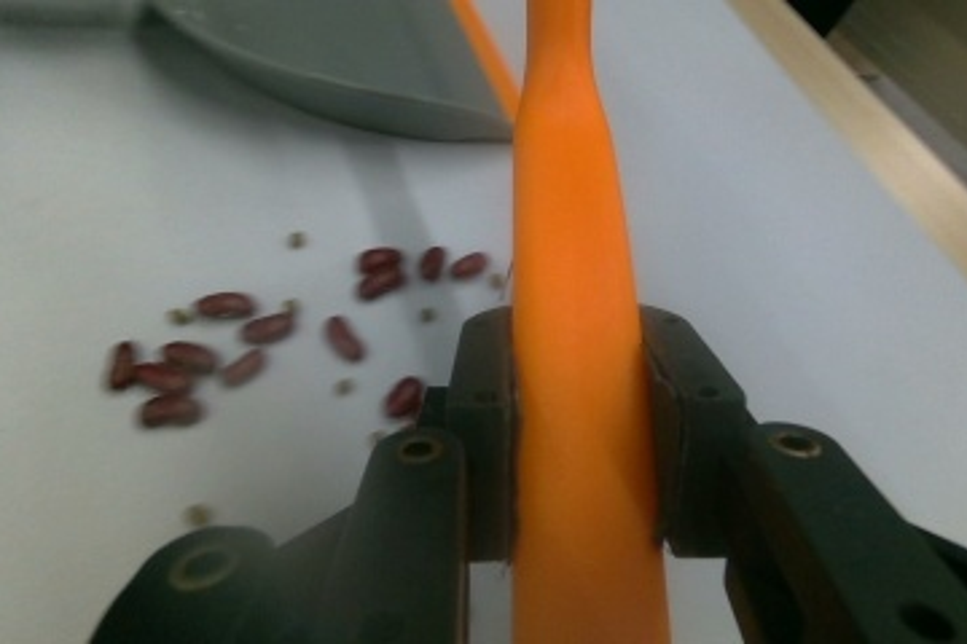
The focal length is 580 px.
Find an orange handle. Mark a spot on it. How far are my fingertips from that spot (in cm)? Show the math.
Where the fingertips would meet: at (563, 365), depth ≈ 11.2 cm
Orange handle: at (586, 551), depth ≈ 7.7 cm
Ahead = object depth - fingertip depth = 7.7 - 11.2 = -3.5 cm
Right of the fingertips ≈ 0.0 cm
Down from the fingertips ≈ 2.2 cm
Straight-line distance = sqrt(ahead^2 + right^2 + down^2) = sqrt((-3.5)^2 + 0.0^2 + 2.2^2) = 4.1 cm
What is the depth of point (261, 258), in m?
0.194
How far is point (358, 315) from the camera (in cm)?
18.9
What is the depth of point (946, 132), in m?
1.244
